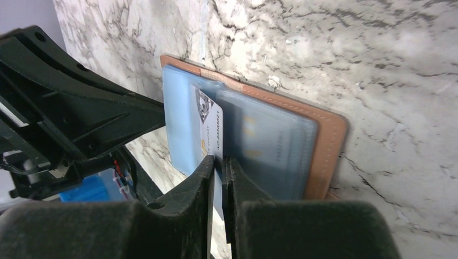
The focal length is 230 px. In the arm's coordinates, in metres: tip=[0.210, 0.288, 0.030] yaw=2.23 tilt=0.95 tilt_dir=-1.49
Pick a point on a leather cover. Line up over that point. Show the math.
Leather cover: pixel (331, 121)
Spot straight below the gripper: (221, 159)
Gap right in the picture ≈ 0.059 m
Gap up in the picture ≈ 0.039 m
Picture right, in the arm's axes = (cos(yaw), sin(yaw)) = (cos(2.23), sin(2.23)) = (-0.612, 0.790)
Picture up, in the arm's axes = (-sin(yaw), cos(yaw)) = (-0.790, -0.612)
Move = gap right × picture right + gap up × picture up = 0.059 × (-0.612, 0.790) + 0.039 × (-0.790, -0.612) = (-0.067, 0.023) m
New position = tip + move = (0.210, 0.288) + (-0.067, 0.023) = (0.143, 0.311) m
Length of the move = √((-0.067)² + 0.023²) = 0.071 m
Lined up already (within 0.02 m)? 0.071 ≥ 0.02, so no
